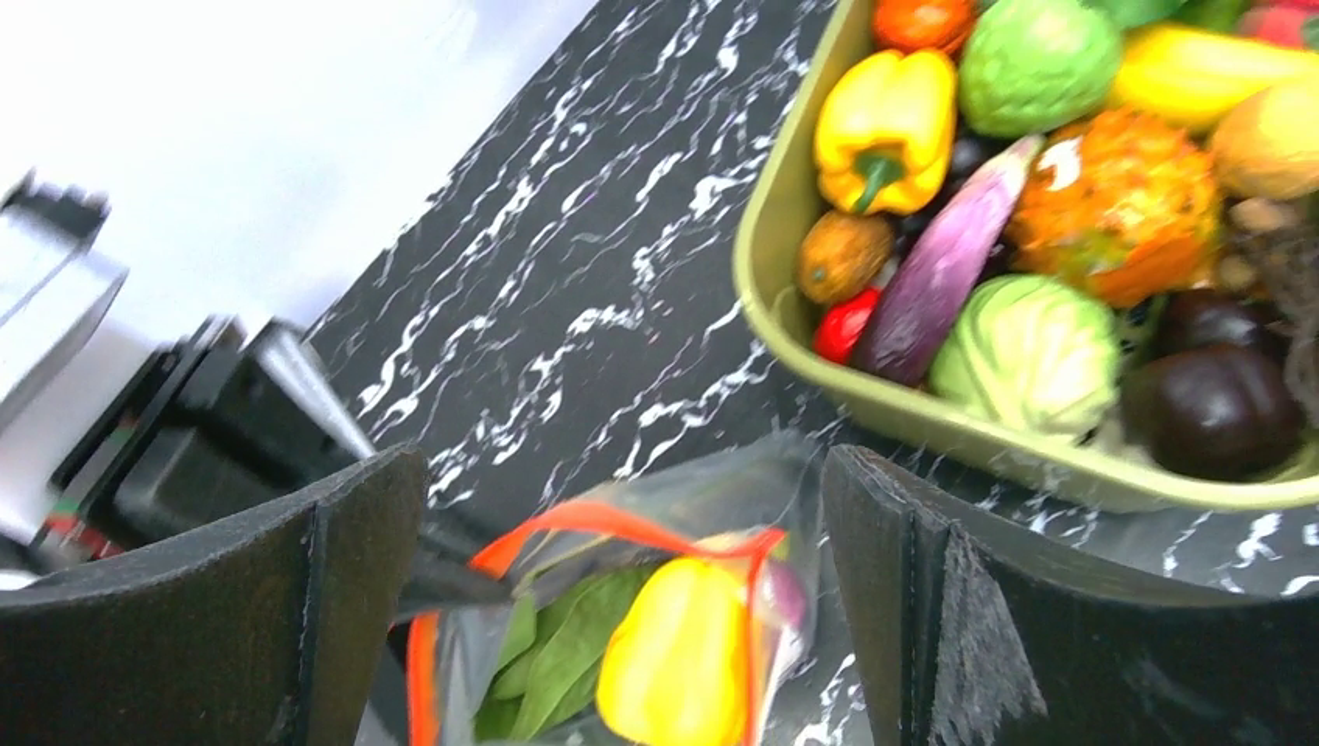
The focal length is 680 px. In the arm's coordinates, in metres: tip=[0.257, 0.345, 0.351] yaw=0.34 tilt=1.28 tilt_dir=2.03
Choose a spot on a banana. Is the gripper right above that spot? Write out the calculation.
Banana: pixel (1193, 70)
Where the gripper would land: (828, 581)
Offset right in the picture ≈ 0.232 m
Offset up in the picture ≈ 0.242 m
Picture right, in the arm's axes = (cos(yaw), sin(yaw)) = (cos(0.34), sin(0.34)) = (0.943, 0.333)
Picture up, in the arm's axes = (-sin(yaw), cos(yaw)) = (-0.333, 0.943)
Move = offset right × picture right + offset up × picture up = 0.232 × (0.943, 0.333) + 0.242 × (-0.333, 0.943) = (0.138, 0.305) m
Goal = tip + move = (0.257, 0.345) + (0.138, 0.305) = (0.395, 0.650) m
Length of the move = √(0.138² + 0.305²) = 0.335 m
Lined up (within 0.02 m)? 0.335 ≥ 0.02, so no
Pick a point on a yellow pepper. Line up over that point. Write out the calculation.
Yellow pepper: pixel (885, 125)
Where the gripper would land: (828, 581)
Offset right in the picture ≈ 0.072 m
Offset up in the picture ≈ 0.205 m
Picture right, in the arm's axes = (cos(yaw), sin(yaw)) = (cos(0.34), sin(0.34)) = (0.943, 0.333)
Picture up, in the arm's axes = (-sin(yaw), cos(yaw)) = (-0.333, 0.943)
Move = offset right × picture right + offset up × picture up = 0.072 × (0.943, 0.333) + 0.205 × (-0.333, 0.943) = (0.000, 0.217) m
Goal = tip + move = (0.257, 0.345) + (0.000, 0.217) = (0.257, 0.562) m
Length of the move = √(0.000² + 0.217²) = 0.217 m
Lined up before the move (within 0.02 m)? 0.217 ≥ 0.02, so no
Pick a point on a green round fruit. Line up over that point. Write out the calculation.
Green round fruit: pixel (1041, 58)
Where the gripper would land: (828, 581)
Offset right in the picture ≈ 0.148 m
Offset up in the picture ≈ 0.223 m
Picture right, in the arm's axes = (cos(yaw), sin(yaw)) = (cos(0.34), sin(0.34)) = (0.943, 0.333)
Picture up, in the arm's axes = (-sin(yaw), cos(yaw)) = (-0.333, 0.943)
Move = offset right × picture right + offset up × picture up = 0.148 × (0.943, 0.333) + 0.223 × (-0.333, 0.943) = (0.065, 0.260) m
Goal = tip + move = (0.257, 0.345) + (0.065, 0.260) = (0.322, 0.605) m
Length of the move = √(0.065² + 0.260²) = 0.268 m
Lined up before the move (within 0.02 m)? 0.268 ≥ 0.02, so no
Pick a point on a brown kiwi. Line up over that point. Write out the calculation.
Brown kiwi: pixel (845, 252)
Where the gripper would land: (828, 581)
Offset right in the picture ≈ 0.043 m
Offset up in the picture ≈ 0.168 m
Picture right, in the arm's axes = (cos(yaw), sin(yaw)) = (cos(0.34), sin(0.34)) = (0.943, 0.333)
Picture up, in the arm's axes = (-sin(yaw), cos(yaw)) = (-0.333, 0.943)
Move = offset right × picture right + offset up × picture up = 0.043 × (0.943, 0.333) + 0.168 × (-0.333, 0.943) = (-0.015, 0.173) m
Goal = tip + move = (0.257, 0.345) + (-0.015, 0.173) = (0.242, 0.518) m
Length of the move = √((-0.015)² + 0.173²) = 0.174 m
Lined up before the move (within 0.02 m)? 0.174 ≥ 0.02, so no
